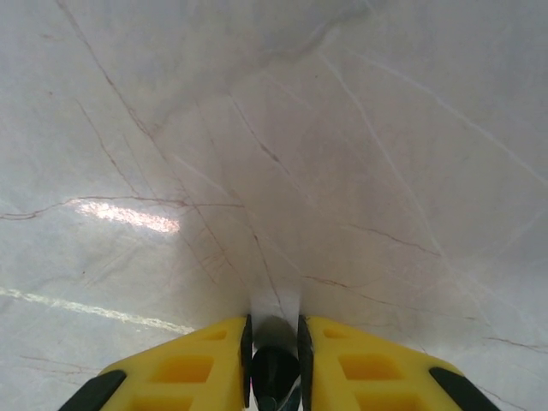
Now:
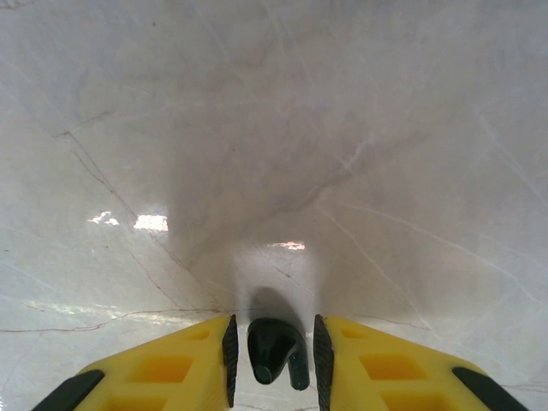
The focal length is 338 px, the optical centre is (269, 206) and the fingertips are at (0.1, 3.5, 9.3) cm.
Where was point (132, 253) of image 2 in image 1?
[82, 106]
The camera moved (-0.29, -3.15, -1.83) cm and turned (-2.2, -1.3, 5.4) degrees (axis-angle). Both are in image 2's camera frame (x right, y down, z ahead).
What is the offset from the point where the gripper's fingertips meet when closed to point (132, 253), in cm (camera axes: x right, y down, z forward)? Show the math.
Same point in image 1: (82, 106)
Lens distortion: small
Corrected for the turn = (82, 106) rotated by (2.2, 1.3, -5.4) degrees = (81, 111)
Disparity in y = 111 − 253 = -142 px
Pixels from centre = 111 − 206 = -95 px
Depth = (focal length × move down − pixels from centre × move ahead) ÷ disparity = (338 × (-3.15) − (-95) × (-1.83)) ÷ (-142) = (-1064.7 − 173.85) ÷ (-142) = -1238.55 ÷ (-142) = 8.7 cm
Right of the camera = (x − centre x) × depth ÷ focal length = (132 − 269) × 8.7 ÷ 338 = -3.5 cm
Down from the camera = (y − centre y) × depth ÷ focal length = (253 − 206) × 8.7 ÷ 338 = 1.2 cm
From the fingertips = (right, down, depth) − fingertips = (-3.5, 1.2, 8.7) − (0.1, 3.5, 9.3) = (-3.6, -2.3, -0.6) cm
Between the fingers? no
